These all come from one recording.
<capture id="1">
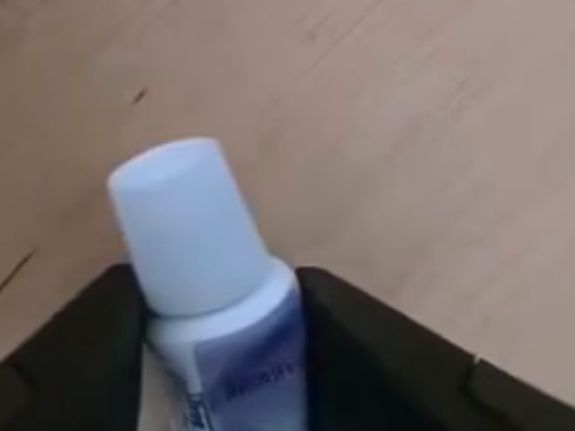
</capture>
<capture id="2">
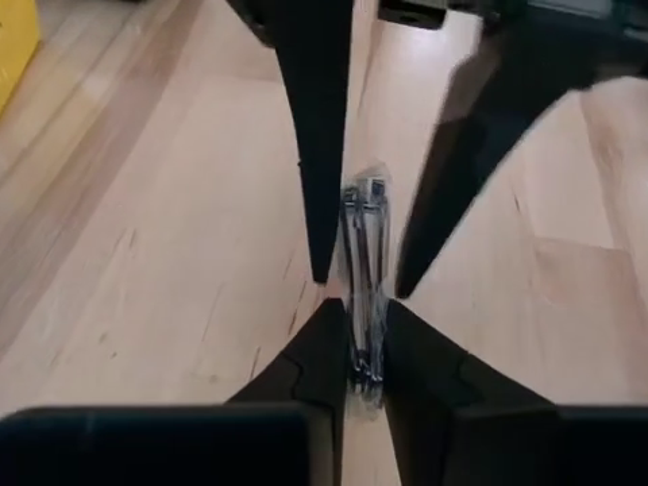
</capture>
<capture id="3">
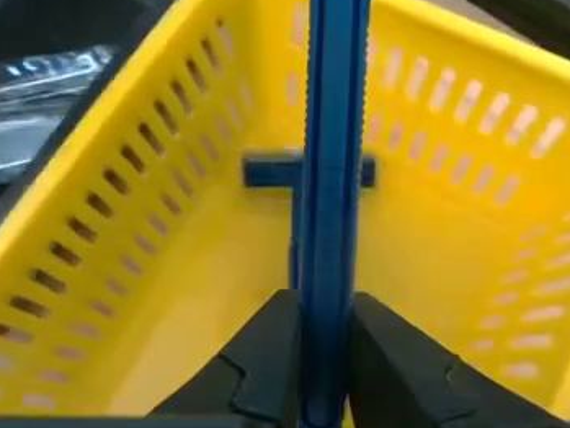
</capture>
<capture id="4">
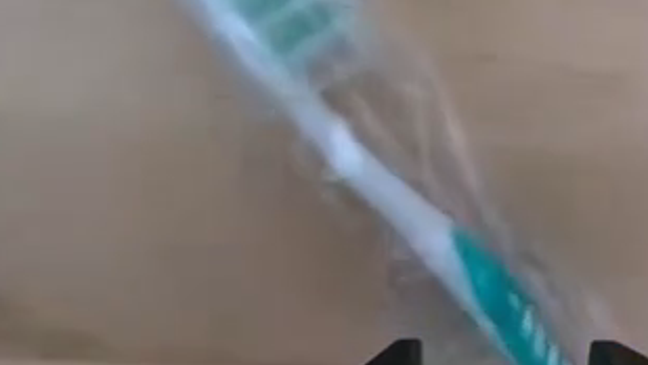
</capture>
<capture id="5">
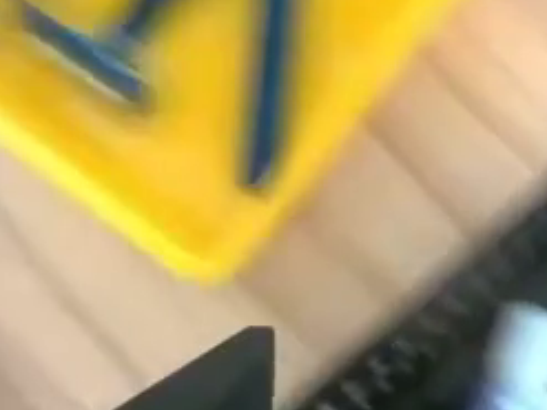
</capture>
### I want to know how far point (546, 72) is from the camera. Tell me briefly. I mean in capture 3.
Looks like 4.5 inches.

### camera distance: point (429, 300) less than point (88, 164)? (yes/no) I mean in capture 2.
Yes

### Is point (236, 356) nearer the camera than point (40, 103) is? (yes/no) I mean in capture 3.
Yes

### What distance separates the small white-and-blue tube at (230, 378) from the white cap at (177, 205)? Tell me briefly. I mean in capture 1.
Approximately 0.9 inches.

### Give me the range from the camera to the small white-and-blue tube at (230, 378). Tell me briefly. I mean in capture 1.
3.8 inches, roughly.

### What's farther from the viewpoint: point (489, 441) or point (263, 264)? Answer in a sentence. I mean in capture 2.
Point (263, 264) is the farther one.

